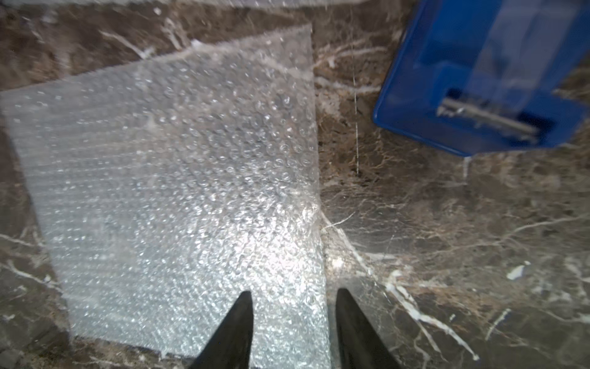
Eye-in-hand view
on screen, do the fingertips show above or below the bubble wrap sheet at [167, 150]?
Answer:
below
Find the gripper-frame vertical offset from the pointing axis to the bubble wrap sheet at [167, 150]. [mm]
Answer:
up by 34 millimeters
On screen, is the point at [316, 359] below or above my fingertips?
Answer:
below
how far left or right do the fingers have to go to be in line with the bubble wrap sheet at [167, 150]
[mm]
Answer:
left by 107 millimeters
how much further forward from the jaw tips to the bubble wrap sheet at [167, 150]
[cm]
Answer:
about 10.2 centimeters
